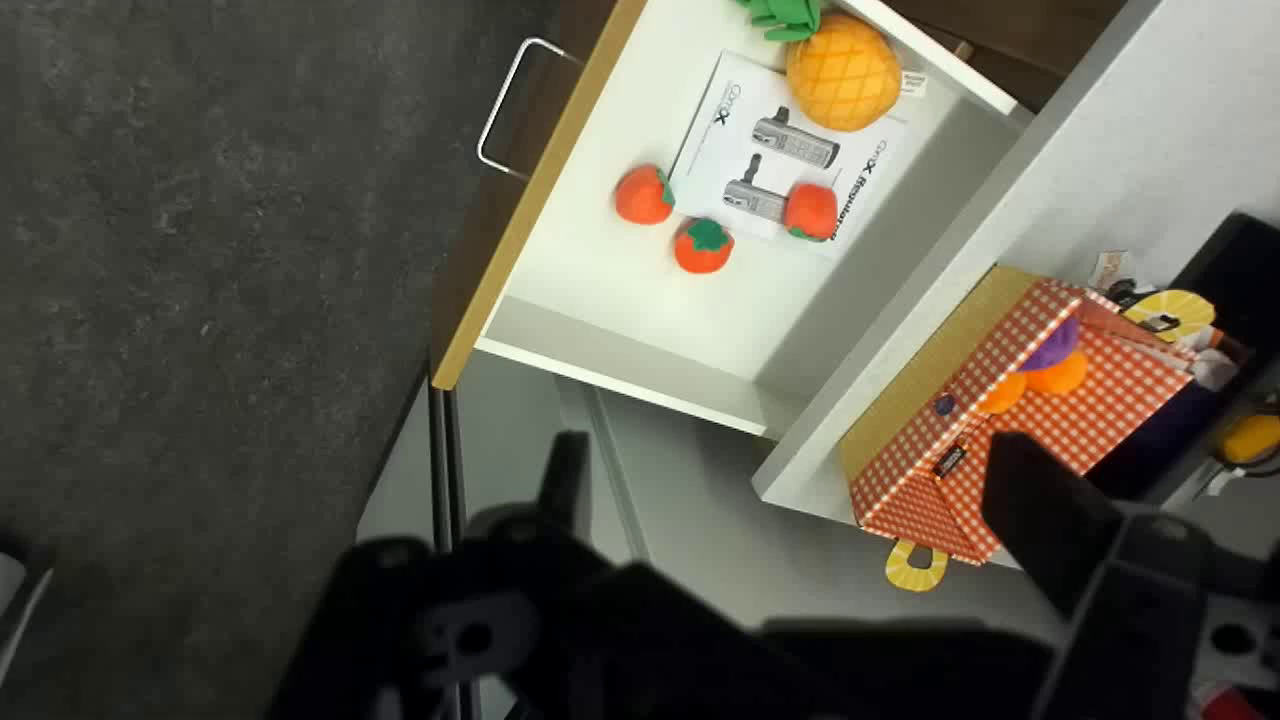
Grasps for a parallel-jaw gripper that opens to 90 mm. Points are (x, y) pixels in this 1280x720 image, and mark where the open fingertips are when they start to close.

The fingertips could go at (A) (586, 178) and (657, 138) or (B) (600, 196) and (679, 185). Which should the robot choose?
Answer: B

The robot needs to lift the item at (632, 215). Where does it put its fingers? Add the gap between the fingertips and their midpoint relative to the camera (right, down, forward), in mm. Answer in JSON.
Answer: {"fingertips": [[604, 210], [673, 171]], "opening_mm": 71, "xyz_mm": [-3, -153, 659]}

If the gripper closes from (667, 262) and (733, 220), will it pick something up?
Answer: Yes

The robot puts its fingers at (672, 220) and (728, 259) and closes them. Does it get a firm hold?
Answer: Yes

